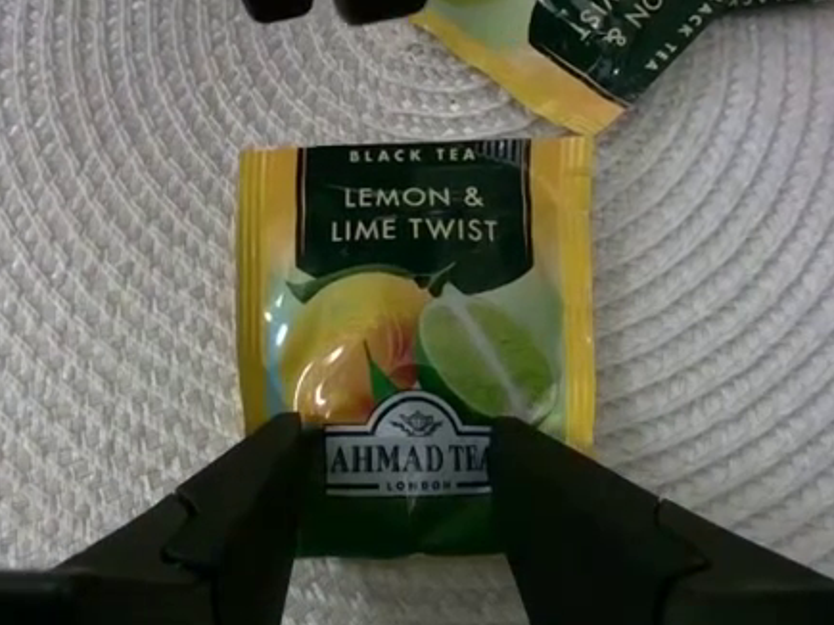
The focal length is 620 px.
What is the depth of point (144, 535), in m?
0.063
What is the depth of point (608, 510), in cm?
7.3
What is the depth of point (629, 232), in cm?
11.9
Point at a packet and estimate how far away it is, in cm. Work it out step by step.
Location: (413, 244)
Endpoints: (413, 145), (420, 551)
Apparent size = sqrt((420 - 413)^2 + (551 - 145)^2) = 406 px
Actual size ≈ 7.0 cm
Distance from the camera = focal length * actual size / apparent size = 620 * 7.0 / 406 = 10.7 cm
